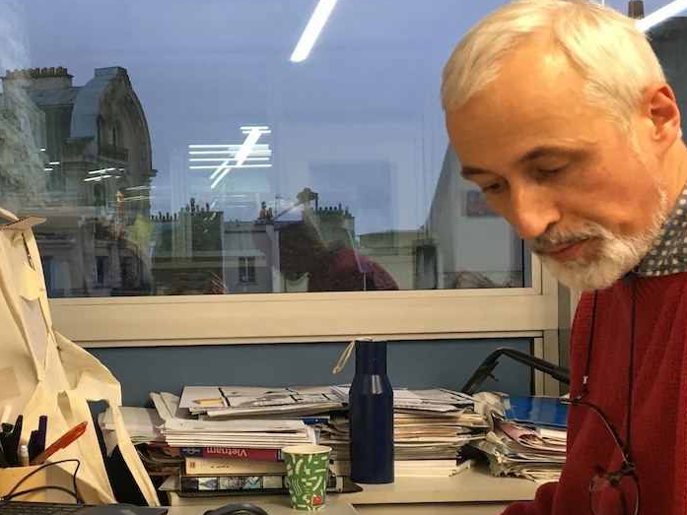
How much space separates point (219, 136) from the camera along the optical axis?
2288 millimetres

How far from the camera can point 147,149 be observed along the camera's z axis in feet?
7.42

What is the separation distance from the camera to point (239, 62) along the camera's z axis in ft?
7.57

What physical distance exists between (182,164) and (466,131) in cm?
125

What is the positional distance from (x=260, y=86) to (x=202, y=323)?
59cm

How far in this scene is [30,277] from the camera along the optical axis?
65.8 inches

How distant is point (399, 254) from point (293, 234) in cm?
26

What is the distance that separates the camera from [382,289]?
2298mm

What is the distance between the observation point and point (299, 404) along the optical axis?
1.83 metres

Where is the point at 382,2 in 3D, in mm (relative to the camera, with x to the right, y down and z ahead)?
(89, -607, 2368)

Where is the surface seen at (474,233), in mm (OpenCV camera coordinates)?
(311, -54, 2374)

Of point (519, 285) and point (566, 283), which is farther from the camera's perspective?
point (519, 285)

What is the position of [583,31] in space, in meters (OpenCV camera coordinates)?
(0.26, -0.25, 1.11)

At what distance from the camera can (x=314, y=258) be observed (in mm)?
2291

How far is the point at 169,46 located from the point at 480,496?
4.19 feet

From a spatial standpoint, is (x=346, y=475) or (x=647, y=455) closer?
(x=647, y=455)

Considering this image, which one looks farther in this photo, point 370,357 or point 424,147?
point 424,147

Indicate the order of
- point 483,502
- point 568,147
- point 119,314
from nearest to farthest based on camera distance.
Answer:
point 568,147
point 483,502
point 119,314

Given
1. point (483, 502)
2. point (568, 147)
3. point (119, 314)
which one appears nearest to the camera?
point (568, 147)

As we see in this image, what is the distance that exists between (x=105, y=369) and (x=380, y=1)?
3.74 feet

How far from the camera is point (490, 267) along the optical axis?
2.37 metres

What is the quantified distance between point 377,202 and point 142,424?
0.82 meters

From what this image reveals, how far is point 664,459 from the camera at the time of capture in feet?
3.57
